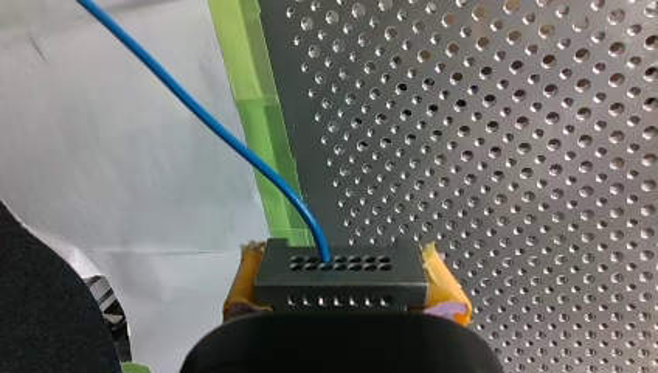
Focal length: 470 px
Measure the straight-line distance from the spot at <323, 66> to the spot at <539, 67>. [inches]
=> 6.0 in
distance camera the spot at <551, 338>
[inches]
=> 16.5 in
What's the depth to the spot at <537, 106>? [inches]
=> 13.2 in
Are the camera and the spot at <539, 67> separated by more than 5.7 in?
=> yes
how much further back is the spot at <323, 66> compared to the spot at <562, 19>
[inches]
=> 2.3 in
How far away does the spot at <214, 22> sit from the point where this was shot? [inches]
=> 14.4 in
